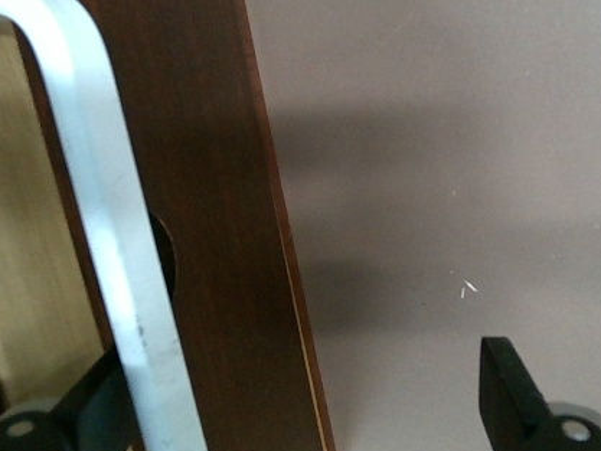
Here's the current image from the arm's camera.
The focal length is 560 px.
What would it take, sideways and vertically, for the arm to point at the handle?
left by 1.8 inches, up by 3.6 inches
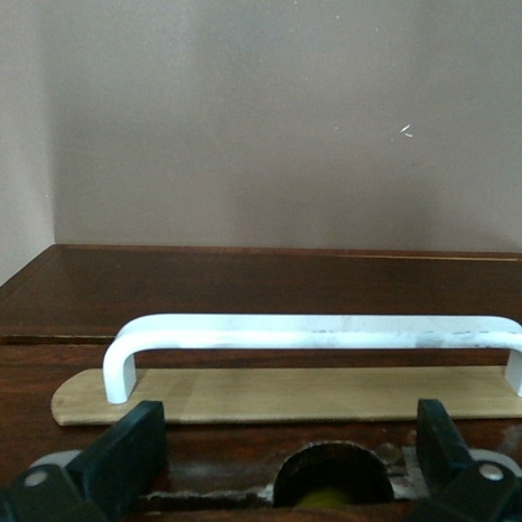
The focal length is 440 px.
What would it take, sideways and vertically, for the arm to point at the white handle?
right by 1.5 inches, up by 1.4 inches
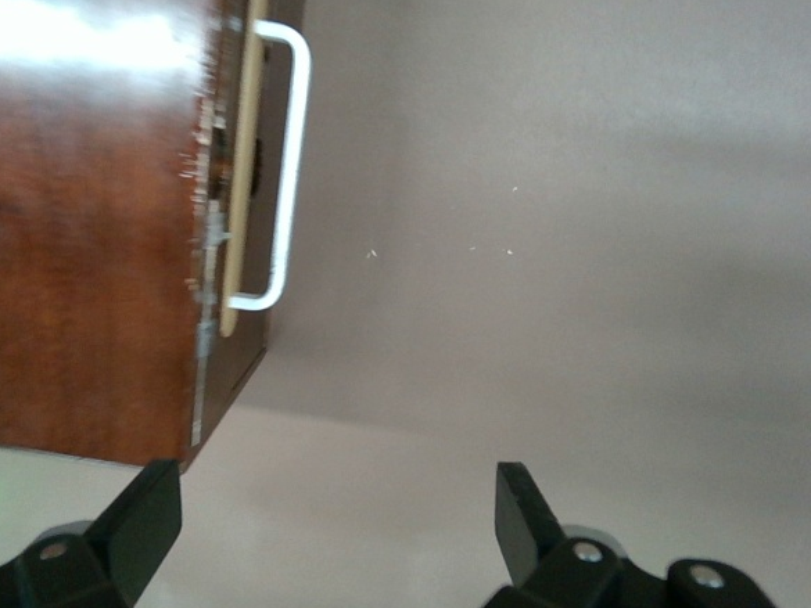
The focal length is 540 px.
What would it take, sideways and vertically, for the arm to point at the white bar handle?
left by 1.7 inches, up by 7.5 inches
